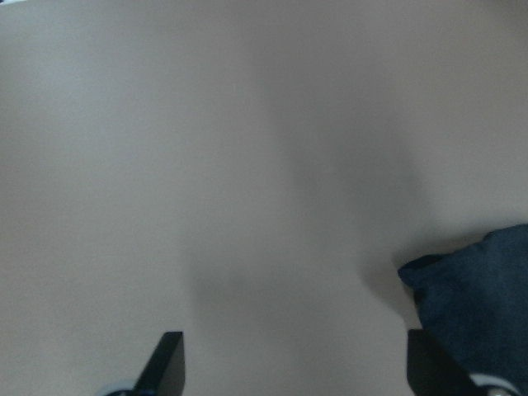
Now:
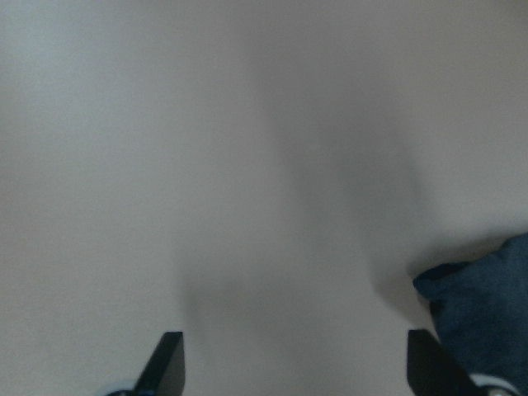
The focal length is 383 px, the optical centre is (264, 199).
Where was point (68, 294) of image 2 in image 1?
[96, 318]
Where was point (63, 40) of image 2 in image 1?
[86, 69]
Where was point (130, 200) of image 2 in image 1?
[154, 225]
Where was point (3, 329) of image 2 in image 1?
[34, 353]
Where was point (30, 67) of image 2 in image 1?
[55, 95]
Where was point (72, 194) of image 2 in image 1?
[97, 219]
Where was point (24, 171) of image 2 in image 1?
[51, 197]
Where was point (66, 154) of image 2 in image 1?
[91, 181]
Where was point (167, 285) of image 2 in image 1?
[191, 308]
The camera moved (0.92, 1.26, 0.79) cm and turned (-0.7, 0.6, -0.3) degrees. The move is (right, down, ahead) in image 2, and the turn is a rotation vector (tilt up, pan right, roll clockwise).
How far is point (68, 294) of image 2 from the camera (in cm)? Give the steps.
Match in image 1: (96, 318)
Lens distortion: small
With the camera's turn undone = (96, 318) rotated by (0.7, -0.6, 0.3) degrees = (91, 313)
Disparity in x = 91 - 68 = 23 px
Pixels from centre = 91 - 264 = -173 px
Depth = (focal length * move right - pixels from centre * move ahead) / disparity = (383 * 0.92 - (-173) * 0.79) / 23 = (352.36 - (-136.67)) / 23 = 489.03 / 23 = 21.3 cm
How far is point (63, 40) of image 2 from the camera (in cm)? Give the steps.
Match in image 1: (86, 69)
Lens distortion: small
With the camera's turn undone = (86, 69) rotated by (0.7, -0.6, 0.3) degrees = (81, 62)
Disparity in y = 62 - 40 = 22 px
Pixels from centre = 62 - 199 = -137 px
Depth = (focal length * move down - pixels from centre * move ahead) / disparity = (383 * 1.26 - (-137) * 0.79) / 22 = (482.58 - (-108.23)) / 22 = 590.81 / 22 = 26.9 cm
